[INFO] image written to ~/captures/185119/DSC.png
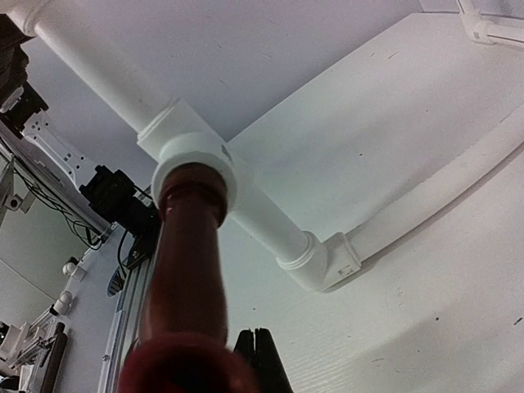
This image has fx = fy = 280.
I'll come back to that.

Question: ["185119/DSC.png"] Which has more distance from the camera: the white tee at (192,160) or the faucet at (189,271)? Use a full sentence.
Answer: Between the faucet at (189,271) and the white tee at (192,160), the greater distance from the camera belongs to the white tee.

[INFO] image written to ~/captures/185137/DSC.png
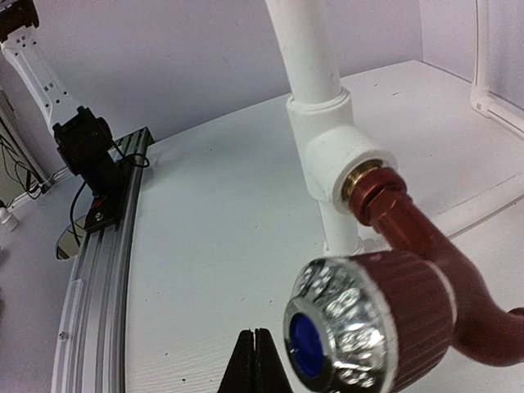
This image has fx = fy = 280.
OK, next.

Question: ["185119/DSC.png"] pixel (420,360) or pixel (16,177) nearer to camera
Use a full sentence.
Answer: For pixel (420,360) versus pixel (16,177), closer to the camera is pixel (420,360).

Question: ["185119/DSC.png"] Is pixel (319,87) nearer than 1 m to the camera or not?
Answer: yes

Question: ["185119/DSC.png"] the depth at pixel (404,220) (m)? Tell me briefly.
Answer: The photo places pixel (404,220) at a depth of 0.194 m.

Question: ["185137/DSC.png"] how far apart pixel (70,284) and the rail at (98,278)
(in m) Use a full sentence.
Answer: The distance from pixel (70,284) to the rail at (98,278) is 0.053 m.

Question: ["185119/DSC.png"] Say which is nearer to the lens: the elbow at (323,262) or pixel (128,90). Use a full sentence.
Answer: Comparing the elbow at (323,262) with pixel (128,90), the nearer to the camera is pixel (128,90).

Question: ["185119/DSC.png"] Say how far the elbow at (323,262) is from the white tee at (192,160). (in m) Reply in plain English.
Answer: Straight-line distance, the elbow at (323,262) to the white tee at (192,160): 0.132 m.

